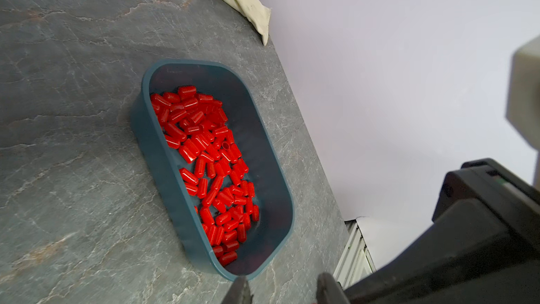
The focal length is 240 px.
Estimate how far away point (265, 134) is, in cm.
35.4
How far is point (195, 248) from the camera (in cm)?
24.3
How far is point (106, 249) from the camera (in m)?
0.22
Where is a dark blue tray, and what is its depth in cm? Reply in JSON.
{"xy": [168, 75], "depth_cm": 27.3}
